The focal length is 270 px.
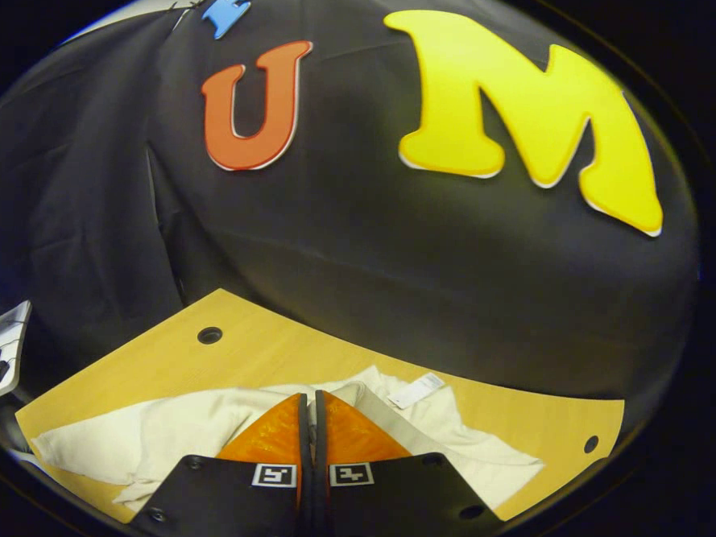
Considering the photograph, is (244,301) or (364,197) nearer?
(364,197)

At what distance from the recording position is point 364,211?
348 millimetres

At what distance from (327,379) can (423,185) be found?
36.2cm

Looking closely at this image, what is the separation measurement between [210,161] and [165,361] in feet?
1.600

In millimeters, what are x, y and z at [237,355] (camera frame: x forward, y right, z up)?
(423, -221, -187)

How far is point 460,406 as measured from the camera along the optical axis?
0.331 metres

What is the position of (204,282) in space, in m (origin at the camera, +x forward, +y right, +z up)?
(0.672, -0.456, -0.044)

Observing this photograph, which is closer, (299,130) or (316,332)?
(299,130)

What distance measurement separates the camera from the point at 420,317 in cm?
37.7

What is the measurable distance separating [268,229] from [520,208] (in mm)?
402

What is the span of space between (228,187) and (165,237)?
404 mm

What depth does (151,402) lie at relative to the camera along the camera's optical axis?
0.257 m

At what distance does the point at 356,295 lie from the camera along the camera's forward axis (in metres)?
0.420

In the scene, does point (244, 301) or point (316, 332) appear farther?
point (244, 301)

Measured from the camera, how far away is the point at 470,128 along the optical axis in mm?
234

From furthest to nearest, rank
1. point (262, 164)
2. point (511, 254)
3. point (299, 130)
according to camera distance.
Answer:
point (262, 164)
point (299, 130)
point (511, 254)

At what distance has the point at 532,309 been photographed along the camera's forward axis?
11.18 inches

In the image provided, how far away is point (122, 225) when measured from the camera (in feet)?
1.767

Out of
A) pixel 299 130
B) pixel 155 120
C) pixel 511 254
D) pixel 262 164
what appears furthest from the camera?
pixel 155 120

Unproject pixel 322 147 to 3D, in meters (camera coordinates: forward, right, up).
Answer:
(0.329, -0.043, 0.196)

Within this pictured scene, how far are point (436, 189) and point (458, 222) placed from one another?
0.169 ft

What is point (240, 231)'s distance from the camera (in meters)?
0.486

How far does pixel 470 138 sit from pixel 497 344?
312mm
